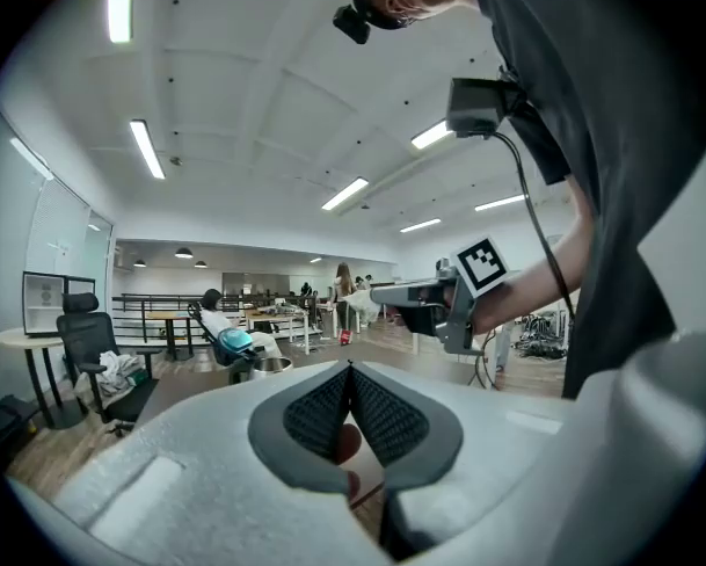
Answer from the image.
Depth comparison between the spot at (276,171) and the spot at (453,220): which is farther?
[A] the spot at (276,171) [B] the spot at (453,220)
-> B
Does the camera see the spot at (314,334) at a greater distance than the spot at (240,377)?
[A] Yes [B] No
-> A
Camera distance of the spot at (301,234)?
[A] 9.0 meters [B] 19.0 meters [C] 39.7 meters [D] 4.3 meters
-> D
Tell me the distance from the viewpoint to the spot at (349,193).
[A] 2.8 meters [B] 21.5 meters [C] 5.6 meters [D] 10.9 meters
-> A
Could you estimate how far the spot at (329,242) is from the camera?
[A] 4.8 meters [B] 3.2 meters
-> A
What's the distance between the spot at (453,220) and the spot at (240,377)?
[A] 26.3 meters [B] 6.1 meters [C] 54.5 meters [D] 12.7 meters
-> B
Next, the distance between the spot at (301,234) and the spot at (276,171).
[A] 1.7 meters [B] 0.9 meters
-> A
